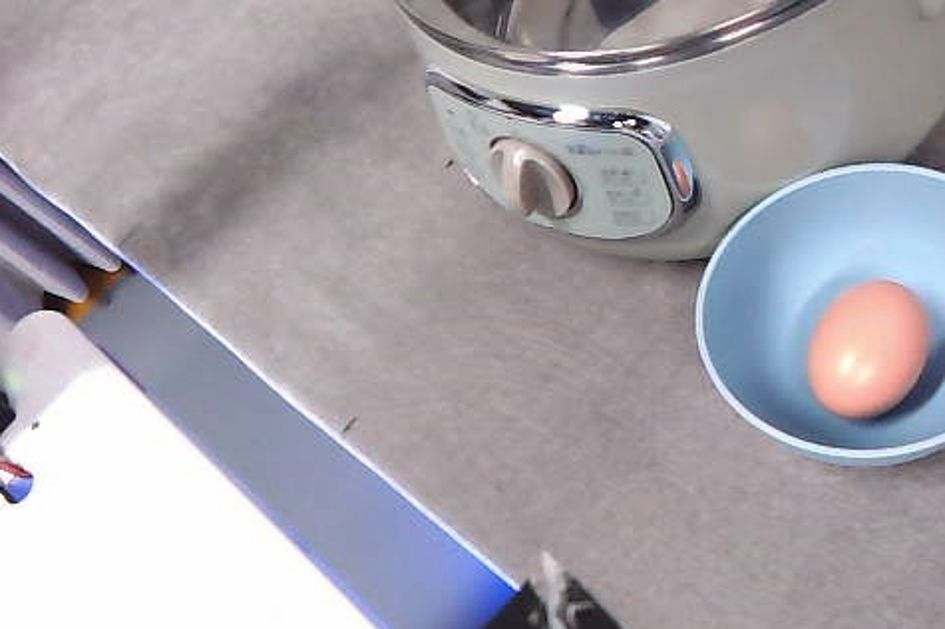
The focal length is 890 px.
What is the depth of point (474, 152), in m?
0.369
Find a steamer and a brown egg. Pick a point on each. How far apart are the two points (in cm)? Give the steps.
Steamer: at (737, 132), depth ≈ 32.5 cm
Brown egg: at (870, 347), depth ≈ 33.6 cm
Offset in the image plane ≈ 9.3 cm
Depth offset = 33.6 − 32.5 = 1.1 cm
Distance = √(offset in the image plane² + depth offset²) = √(9.3² + 1.1²) = 9.4 cm
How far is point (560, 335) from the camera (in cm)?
43.1
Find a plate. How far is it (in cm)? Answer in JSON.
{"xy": [756, 291], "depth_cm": 37.4}
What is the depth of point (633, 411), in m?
0.404
